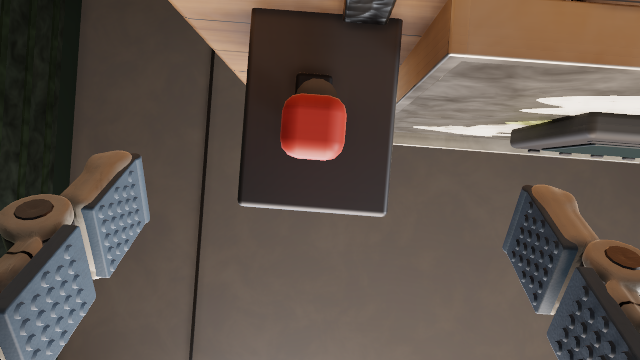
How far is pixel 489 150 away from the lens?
39.31 inches

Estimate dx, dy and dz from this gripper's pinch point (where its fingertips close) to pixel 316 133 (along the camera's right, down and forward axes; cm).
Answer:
(-0.4, -2.5, 6.0)

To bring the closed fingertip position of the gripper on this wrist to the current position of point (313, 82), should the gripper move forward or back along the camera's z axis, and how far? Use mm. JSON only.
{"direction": "forward", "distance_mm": 82}

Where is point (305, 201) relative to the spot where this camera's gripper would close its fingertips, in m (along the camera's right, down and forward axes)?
(-0.012, 0.008, 0.173)

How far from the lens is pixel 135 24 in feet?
5.38

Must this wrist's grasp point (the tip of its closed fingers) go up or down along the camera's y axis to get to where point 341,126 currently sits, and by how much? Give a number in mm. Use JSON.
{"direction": "up", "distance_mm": 28}

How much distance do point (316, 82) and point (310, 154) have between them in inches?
1.55

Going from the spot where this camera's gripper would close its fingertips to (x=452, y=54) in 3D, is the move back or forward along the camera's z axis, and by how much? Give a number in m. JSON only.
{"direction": "forward", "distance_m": 0.120}

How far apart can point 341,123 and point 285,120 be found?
2.4 centimetres

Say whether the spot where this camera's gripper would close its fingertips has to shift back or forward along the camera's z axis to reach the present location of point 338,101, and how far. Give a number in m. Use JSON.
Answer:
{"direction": "forward", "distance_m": 0.063}

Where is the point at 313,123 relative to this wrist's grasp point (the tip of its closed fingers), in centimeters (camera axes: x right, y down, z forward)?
(-0.5, -2.9, 6.0)

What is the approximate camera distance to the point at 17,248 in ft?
0.32

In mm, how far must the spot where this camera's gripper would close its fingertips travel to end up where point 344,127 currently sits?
72

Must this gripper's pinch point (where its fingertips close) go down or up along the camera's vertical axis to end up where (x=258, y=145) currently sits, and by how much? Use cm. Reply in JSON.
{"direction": "up", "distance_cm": 2.8}

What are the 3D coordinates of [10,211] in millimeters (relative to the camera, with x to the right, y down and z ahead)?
(-68, 7, 106)

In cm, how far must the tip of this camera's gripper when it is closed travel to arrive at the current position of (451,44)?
15.9

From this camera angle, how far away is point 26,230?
101 mm

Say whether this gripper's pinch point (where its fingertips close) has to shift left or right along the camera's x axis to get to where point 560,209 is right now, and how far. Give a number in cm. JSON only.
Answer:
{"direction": "right", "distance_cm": 5.8}

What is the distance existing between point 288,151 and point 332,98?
0.03m

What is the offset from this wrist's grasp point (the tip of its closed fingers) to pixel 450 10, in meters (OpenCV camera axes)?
(0.069, -0.098, 0.121)
